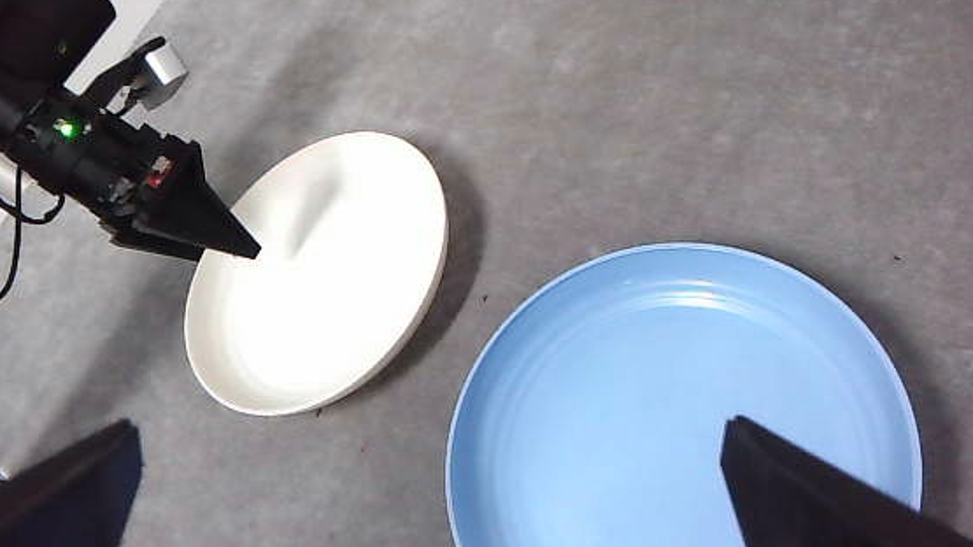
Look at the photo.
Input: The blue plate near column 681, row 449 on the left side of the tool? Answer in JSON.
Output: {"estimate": false}
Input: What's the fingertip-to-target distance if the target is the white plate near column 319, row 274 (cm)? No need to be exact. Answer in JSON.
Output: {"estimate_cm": 41}
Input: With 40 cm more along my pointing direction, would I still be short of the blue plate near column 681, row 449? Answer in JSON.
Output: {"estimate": false}
